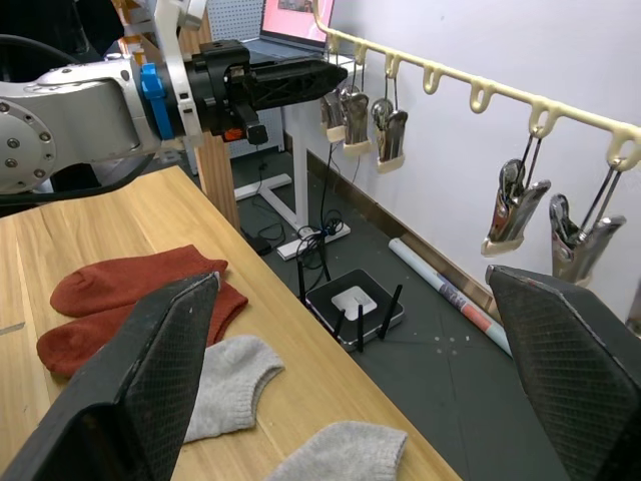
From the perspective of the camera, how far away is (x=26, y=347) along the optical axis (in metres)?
0.381

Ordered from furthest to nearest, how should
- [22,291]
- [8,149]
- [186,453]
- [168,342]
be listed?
[22,291] > [186,453] > [8,149] > [168,342]

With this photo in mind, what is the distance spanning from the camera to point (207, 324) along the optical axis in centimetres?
10.0

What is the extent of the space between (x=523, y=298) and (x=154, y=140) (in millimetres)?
244

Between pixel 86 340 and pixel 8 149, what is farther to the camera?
pixel 86 340

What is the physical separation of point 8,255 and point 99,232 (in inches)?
4.24

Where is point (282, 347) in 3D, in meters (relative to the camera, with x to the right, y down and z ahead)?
(-0.041, 0.107, 0.390)

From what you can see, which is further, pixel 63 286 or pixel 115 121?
pixel 63 286

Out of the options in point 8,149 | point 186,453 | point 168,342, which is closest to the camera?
point 168,342

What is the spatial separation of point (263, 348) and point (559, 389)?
0.330m

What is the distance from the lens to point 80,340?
353mm

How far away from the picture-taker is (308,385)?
14.10 inches

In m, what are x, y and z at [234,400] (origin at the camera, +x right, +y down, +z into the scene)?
(-0.078, 0.139, 0.338)

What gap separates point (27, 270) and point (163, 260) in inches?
6.50

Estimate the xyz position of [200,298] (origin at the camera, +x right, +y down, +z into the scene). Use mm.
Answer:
(-29, 14, 92)

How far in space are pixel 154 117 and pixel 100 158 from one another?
42 mm

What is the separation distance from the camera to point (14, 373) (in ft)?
1.179

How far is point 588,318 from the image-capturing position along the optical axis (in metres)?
0.070

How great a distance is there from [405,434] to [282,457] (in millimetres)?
99

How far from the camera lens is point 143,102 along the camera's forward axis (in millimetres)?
242

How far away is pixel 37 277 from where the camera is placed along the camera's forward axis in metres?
0.456

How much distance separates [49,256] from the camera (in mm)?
489
